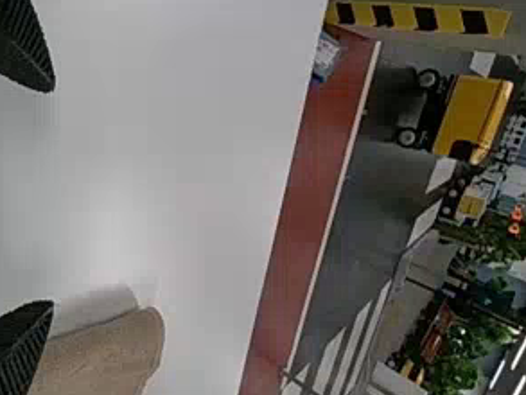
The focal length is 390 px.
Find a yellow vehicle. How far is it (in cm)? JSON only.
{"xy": [447, 124], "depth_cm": 343.6}
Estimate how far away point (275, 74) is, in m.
0.43
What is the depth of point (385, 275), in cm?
541.7
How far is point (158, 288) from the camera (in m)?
0.40
